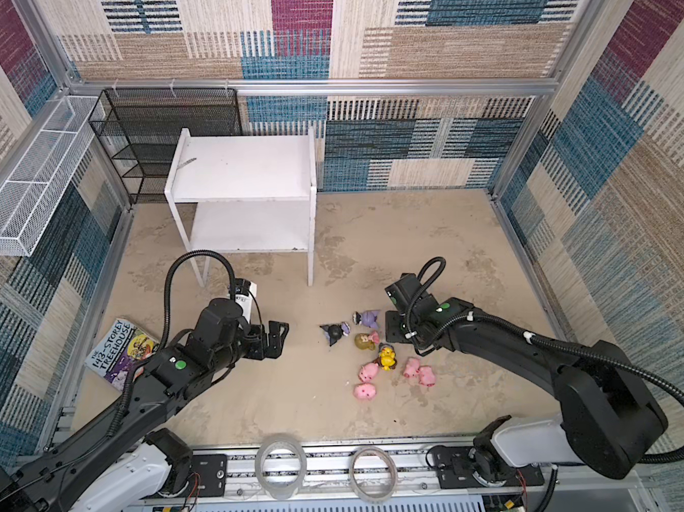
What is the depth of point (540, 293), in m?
1.058
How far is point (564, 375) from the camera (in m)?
0.450
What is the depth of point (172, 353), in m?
0.583
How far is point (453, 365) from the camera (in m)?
0.884
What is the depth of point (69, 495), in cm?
43.2
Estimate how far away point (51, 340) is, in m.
0.890
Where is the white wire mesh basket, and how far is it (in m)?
(25, 199), 0.755 m
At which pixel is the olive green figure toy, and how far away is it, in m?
(362, 340), 0.894 m
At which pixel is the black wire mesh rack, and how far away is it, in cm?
(140, 134), 109.7 cm
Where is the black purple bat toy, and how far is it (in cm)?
(333, 331), 91.7 cm
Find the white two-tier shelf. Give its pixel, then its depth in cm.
(270, 196), 76.5 cm
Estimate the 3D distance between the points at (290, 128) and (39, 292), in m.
0.737
